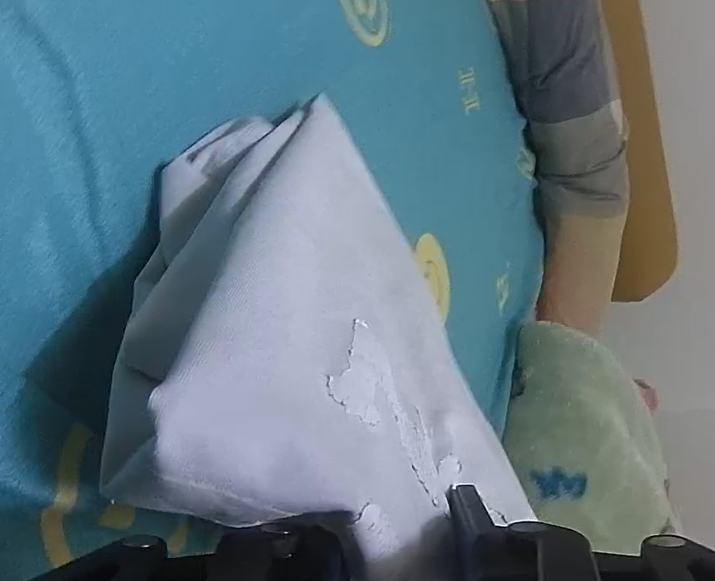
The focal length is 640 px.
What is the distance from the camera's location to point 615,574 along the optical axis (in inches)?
3.51

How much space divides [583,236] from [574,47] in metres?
0.247

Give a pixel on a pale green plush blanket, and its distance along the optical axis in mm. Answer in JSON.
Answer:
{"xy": [578, 436], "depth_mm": 552}

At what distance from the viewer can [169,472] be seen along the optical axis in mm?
117

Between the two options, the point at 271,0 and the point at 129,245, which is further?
the point at 271,0

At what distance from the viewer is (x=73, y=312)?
17.2 cm

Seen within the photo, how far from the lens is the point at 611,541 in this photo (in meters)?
0.510

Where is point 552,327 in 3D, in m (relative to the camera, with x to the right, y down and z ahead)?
(0.198, 0.036, 0.624)

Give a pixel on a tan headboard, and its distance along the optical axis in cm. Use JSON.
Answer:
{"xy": [637, 95], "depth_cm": 100.0}

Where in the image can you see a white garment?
(306, 342)

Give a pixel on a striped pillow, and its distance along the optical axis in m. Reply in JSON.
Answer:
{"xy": [561, 61], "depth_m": 0.698}

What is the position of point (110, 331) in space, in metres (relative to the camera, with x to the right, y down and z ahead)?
(-0.075, 0.011, 0.184)

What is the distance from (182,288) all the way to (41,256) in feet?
0.154

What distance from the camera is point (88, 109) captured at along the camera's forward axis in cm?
17.9

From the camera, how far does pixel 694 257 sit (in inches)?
46.60

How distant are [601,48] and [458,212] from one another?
420 millimetres

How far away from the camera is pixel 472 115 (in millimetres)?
563

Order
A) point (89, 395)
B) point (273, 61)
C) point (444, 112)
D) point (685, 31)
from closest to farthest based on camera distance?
point (89, 395) < point (273, 61) < point (444, 112) < point (685, 31)

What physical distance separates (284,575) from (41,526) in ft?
0.300

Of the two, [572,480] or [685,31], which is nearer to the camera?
[572,480]

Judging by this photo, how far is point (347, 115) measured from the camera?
13.64 inches
